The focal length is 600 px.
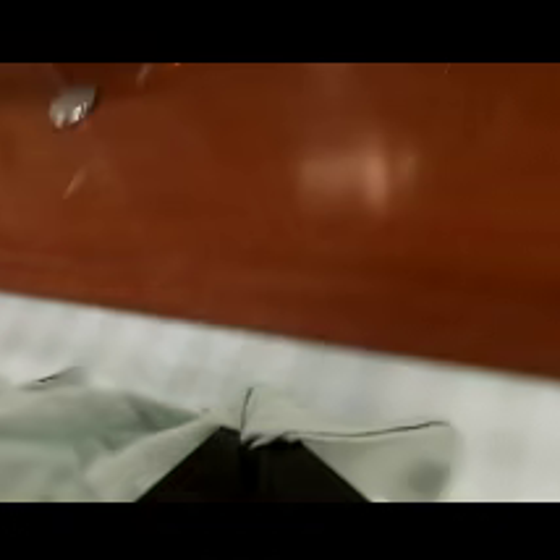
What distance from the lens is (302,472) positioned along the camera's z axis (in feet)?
0.476

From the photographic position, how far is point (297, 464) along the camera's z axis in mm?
150

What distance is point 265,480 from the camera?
0.536 ft

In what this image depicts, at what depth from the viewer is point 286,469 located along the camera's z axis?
0.147 meters

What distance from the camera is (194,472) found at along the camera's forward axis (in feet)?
0.469

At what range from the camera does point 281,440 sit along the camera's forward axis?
16.9 centimetres

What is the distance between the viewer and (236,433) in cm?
17.5
